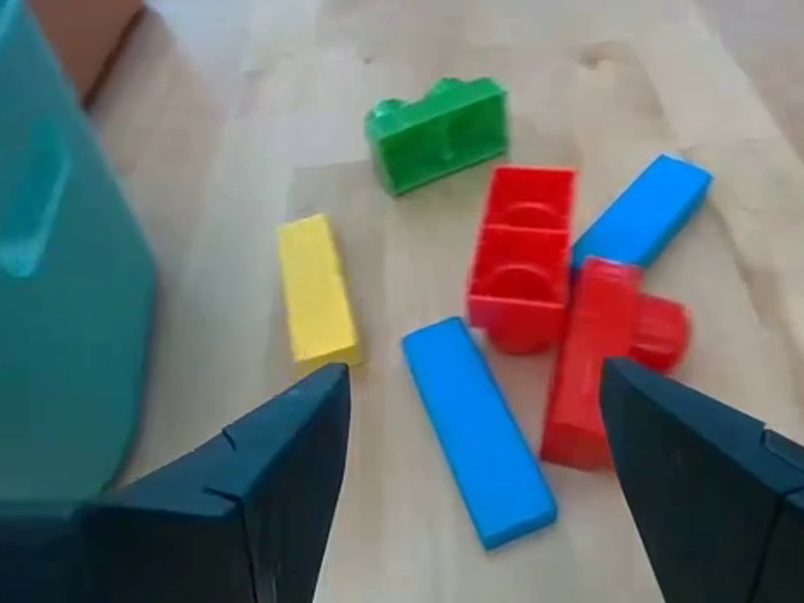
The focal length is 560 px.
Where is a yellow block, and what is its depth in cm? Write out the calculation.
Pixel: (316, 301)
Edges: (285, 300), (344, 287)
Size in the image = √((344 - 285)² + (300 - 287)²) = 60 px
Physical size ≈ 2.4 cm
Distance from the camera = focal length × physical size / size in the image = 560 × 2.4 / 60 = 22.4 cm
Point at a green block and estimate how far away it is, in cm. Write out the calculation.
Pixel: (438, 133)
Edges: (372, 154), (505, 105)
Size in the image = √((505 - 372)² + (154 - 105)²) = 142 px
Physical size ≈ 6.5 cm
Distance from the camera = focal length × physical size / size in the image = 560 × 6.5 / 142 = 25.6 cm
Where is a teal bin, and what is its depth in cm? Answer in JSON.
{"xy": [11, 267], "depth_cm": 15.0}
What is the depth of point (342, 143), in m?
0.293
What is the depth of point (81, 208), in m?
0.188
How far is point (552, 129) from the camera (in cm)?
27.8
